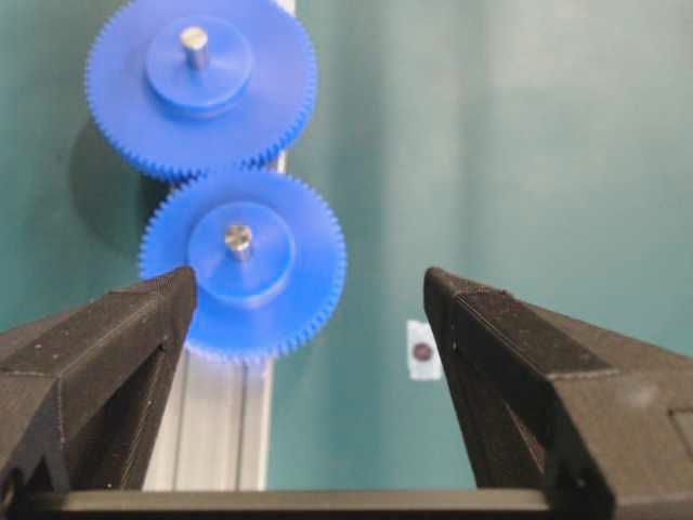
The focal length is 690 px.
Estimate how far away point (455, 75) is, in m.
0.431
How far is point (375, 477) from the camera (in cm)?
33.4
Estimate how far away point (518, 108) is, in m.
0.425
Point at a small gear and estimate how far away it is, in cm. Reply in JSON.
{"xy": [200, 87], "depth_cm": 34.7}
